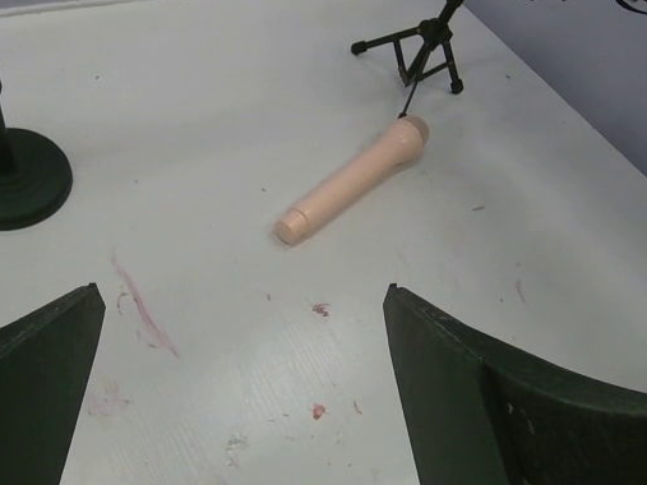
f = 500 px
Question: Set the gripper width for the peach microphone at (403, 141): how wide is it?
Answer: ~3.7 cm

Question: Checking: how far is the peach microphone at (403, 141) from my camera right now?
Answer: ~55.6 cm

